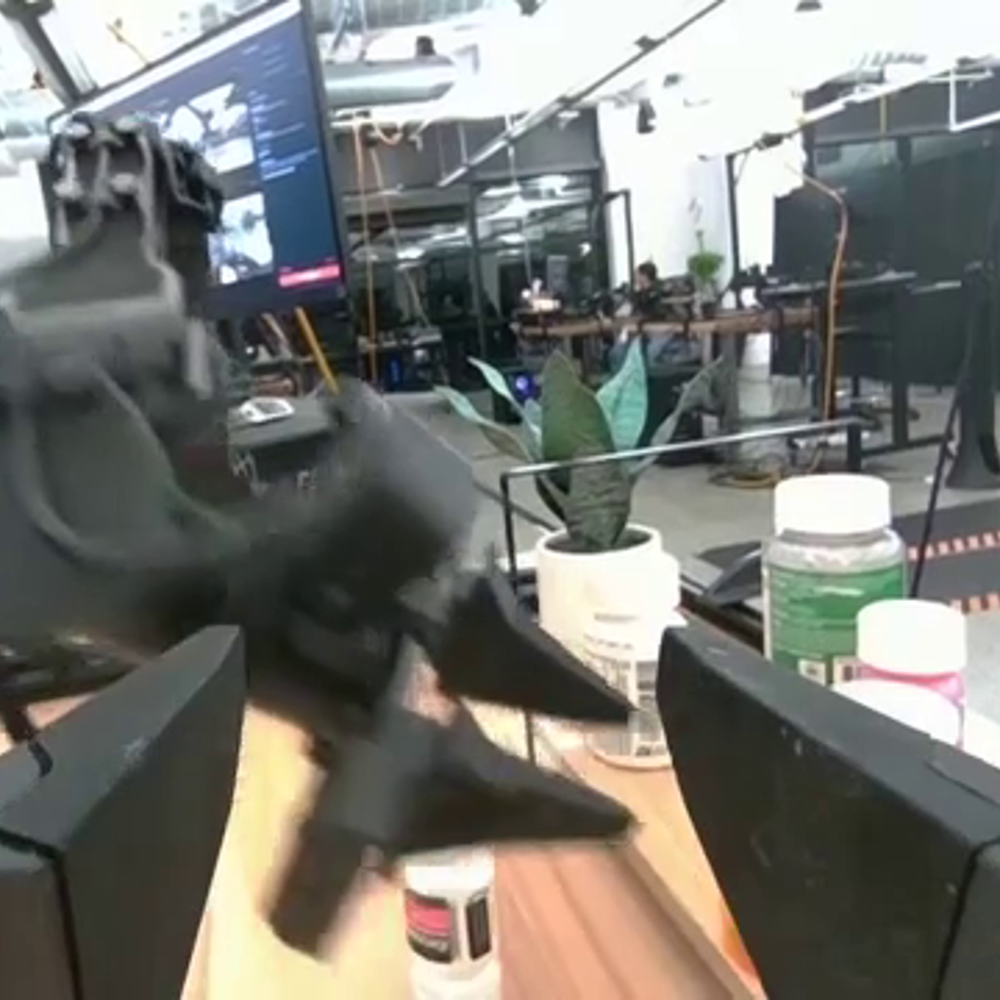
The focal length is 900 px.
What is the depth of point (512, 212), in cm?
489.7
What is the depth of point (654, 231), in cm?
486.5
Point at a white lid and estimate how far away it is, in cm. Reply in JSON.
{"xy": [912, 629], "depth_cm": 34.9}
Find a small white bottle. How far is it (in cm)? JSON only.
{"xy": [448, 898], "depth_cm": 31.9}
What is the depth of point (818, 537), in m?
0.417
